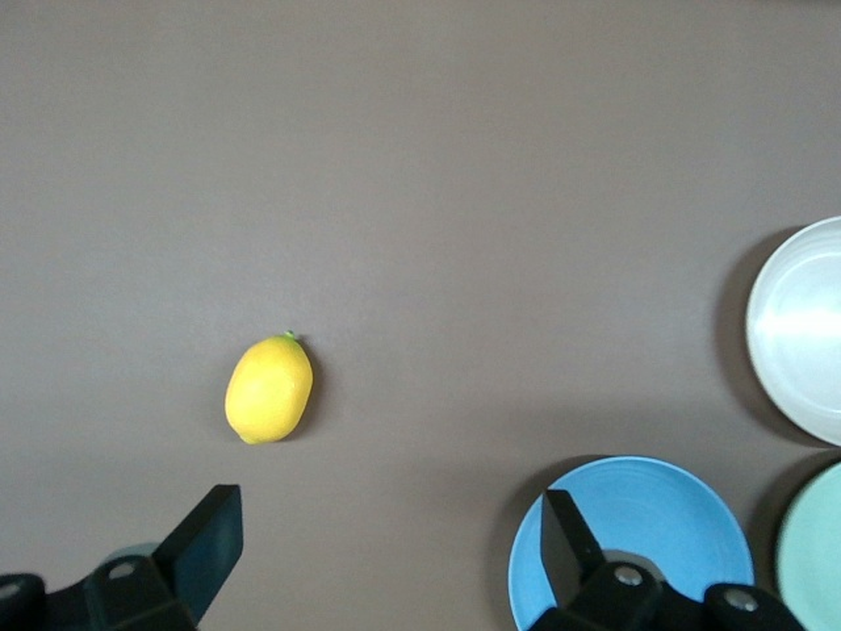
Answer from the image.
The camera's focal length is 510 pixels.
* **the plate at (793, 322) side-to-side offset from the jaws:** 13.0 inches to the right
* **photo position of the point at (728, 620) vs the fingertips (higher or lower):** Lower
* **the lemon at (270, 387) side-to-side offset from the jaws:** 4.2 inches to the left
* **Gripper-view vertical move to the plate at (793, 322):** Up
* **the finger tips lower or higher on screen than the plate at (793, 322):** Lower
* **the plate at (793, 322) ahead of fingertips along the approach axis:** 11.0 inches
